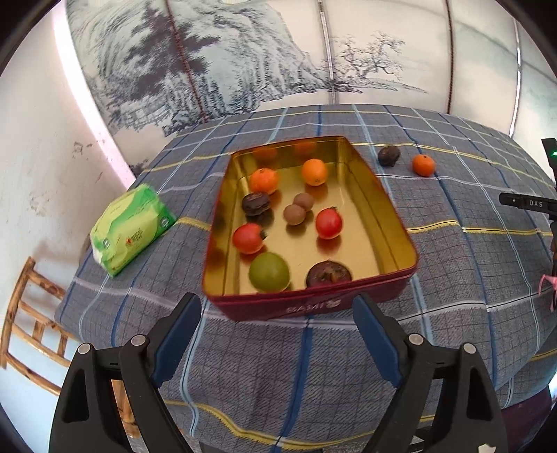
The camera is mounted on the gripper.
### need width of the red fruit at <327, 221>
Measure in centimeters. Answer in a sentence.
To grasp the red fruit at <327, 221>, the gripper must open about 2.8 centimeters.

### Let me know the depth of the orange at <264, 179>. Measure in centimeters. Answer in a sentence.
The distance from the camera to the orange at <264, 179> is 27.3 centimeters.

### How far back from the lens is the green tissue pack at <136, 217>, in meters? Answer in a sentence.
The distance between the lens and the green tissue pack at <136, 217> is 0.250 meters.

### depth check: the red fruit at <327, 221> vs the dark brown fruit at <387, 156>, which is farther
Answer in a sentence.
Between the red fruit at <327, 221> and the dark brown fruit at <387, 156>, the more distant from the lens is the dark brown fruit.

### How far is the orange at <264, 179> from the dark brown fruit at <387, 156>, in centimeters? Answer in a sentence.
The segment joining the orange at <264, 179> and the dark brown fruit at <387, 156> has a length of 19.7 centimeters.

